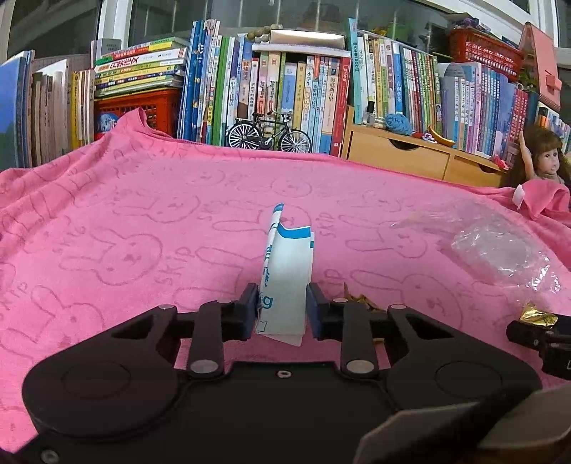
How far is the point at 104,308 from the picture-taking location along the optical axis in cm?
16.3

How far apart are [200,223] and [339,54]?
1.475 feet

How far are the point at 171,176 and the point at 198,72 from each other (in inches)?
10.27

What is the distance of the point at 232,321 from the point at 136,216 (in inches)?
9.75

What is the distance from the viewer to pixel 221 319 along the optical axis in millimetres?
85

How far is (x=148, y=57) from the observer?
45.5 cm

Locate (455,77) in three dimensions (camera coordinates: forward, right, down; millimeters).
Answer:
(445, 392, -337)

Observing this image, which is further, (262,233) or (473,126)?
(473,126)

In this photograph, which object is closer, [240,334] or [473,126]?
[240,334]

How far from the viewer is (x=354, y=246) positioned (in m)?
0.27

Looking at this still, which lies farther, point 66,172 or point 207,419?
point 66,172

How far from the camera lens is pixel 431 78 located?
1.629 ft

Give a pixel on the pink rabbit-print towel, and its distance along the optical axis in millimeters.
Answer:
(143,228), 261 millimeters

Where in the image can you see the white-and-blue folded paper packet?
[286, 271]

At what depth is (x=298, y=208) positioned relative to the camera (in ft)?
1.10

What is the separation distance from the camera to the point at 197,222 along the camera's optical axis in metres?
0.28

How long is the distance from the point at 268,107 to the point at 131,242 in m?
0.43

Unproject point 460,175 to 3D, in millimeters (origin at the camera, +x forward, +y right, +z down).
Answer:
(533, 426, -119)

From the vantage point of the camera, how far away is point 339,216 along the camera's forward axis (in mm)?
327
